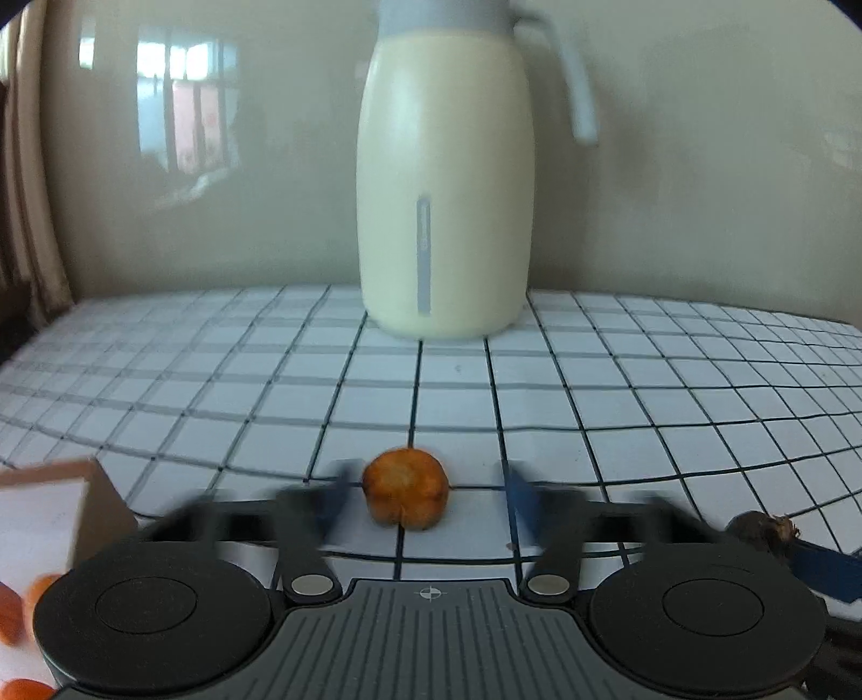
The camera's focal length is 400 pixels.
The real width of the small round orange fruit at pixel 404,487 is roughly 3.5 cm.
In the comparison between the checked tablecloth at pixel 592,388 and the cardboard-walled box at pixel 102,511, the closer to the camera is the cardboard-walled box.
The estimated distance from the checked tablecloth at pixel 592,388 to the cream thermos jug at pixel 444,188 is 15.4 cm.
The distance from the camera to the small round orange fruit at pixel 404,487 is 15.0 cm.
